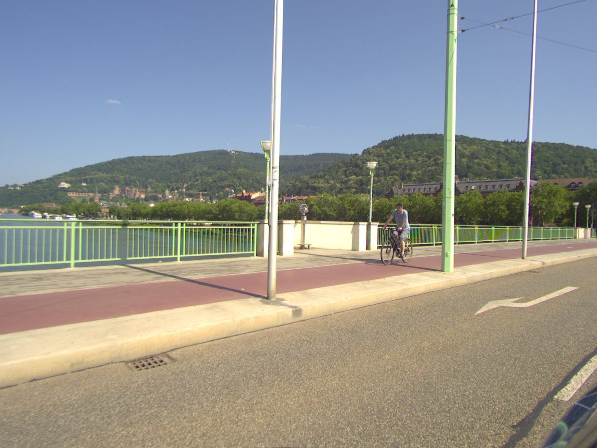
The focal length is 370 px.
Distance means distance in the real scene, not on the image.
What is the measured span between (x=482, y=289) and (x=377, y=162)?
7517mm

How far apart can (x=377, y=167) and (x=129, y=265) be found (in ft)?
32.9

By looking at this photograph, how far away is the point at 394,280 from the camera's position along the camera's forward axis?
8123mm

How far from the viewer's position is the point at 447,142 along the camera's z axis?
9994 mm

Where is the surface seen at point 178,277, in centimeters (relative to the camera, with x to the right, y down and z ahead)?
(-242, 104, 743)

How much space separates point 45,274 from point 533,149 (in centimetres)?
1578

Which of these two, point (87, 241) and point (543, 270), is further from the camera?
point (543, 270)

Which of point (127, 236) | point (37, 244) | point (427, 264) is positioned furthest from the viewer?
point (427, 264)

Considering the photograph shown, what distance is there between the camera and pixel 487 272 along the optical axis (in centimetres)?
1033

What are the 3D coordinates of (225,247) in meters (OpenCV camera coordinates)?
(-2.12, 0.65, 10.73)

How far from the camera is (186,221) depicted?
9.92 meters

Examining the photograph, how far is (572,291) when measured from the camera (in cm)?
845

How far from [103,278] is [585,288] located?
10.7m

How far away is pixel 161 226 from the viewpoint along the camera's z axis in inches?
372

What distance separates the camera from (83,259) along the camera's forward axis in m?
8.25

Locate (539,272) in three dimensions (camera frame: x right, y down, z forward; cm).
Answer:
(739, 144, 1162)

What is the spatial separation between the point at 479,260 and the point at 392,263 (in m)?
3.68

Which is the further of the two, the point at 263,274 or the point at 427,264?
the point at 427,264

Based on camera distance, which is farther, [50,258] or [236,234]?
[236,234]

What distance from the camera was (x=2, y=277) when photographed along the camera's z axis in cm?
673

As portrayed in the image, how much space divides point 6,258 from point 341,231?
10.6m

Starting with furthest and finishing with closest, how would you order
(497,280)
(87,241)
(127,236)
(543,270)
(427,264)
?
(543,270)
(427,264)
(497,280)
(127,236)
(87,241)

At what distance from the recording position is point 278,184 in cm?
602
